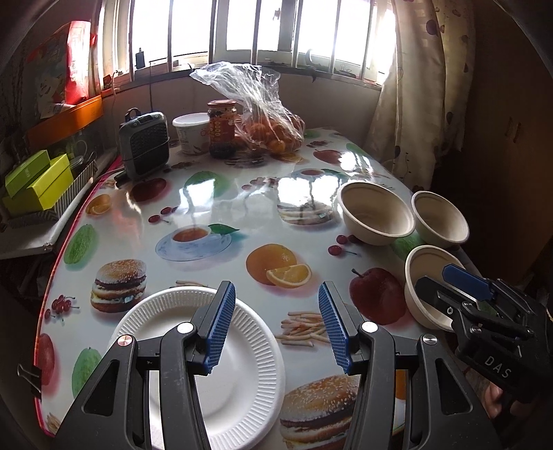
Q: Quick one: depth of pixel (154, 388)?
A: 13.7 centimeters
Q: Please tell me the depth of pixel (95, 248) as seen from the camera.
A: 25.0 centimeters
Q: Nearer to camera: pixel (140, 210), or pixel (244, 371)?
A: pixel (244, 371)
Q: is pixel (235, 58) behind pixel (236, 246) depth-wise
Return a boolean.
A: true
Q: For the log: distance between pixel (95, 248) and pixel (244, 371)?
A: 29.1 centimeters
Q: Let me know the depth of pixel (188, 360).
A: 6.3 centimeters
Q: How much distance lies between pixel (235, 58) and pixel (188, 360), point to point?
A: 81.8 centimeters
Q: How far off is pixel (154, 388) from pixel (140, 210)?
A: 28.8 centimeters
